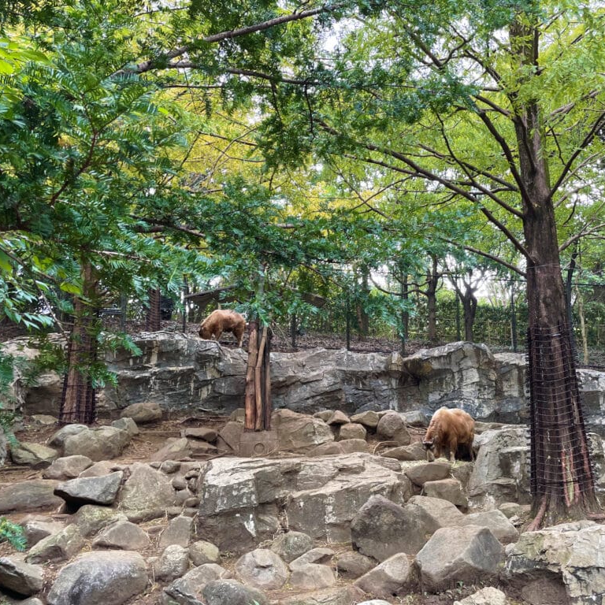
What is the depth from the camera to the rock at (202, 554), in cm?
568.0
